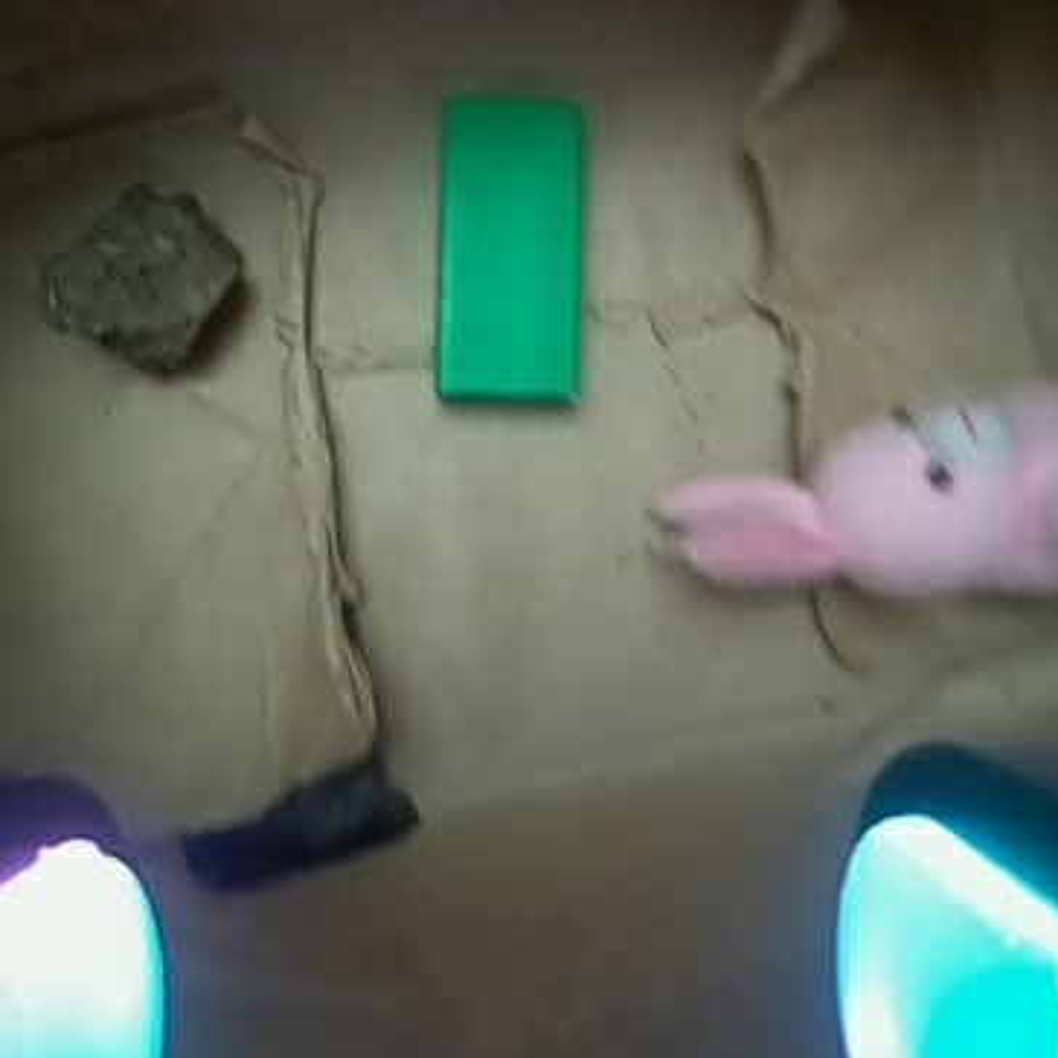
On the image's horizontal axis, does the brown rock fall left or right of the green block at <507, 251>?
Left.

Is the green block at <507, 251> narrow enough for the jaws at an opening of 1cm?
No.

